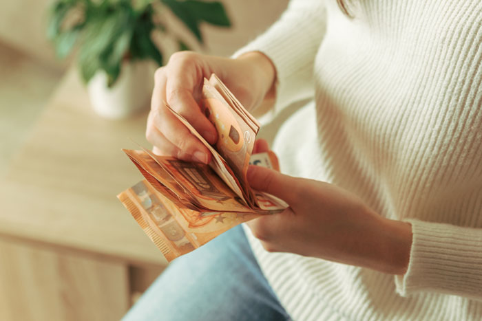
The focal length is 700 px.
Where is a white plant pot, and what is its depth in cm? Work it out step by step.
Pixel: (122, 90)
Edge pixels: (92, 107), (155, 68)
Span in pixels = √((155 - 92)² + (107 - 68)²) = 74 px
True span ≈ 11.0 cm
Depth = focal length × true span / span in pixels = 700 × 11.0 / 74 = 104.1 cm
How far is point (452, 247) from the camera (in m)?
0.603
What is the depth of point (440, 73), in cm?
59.3
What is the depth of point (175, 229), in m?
0.553
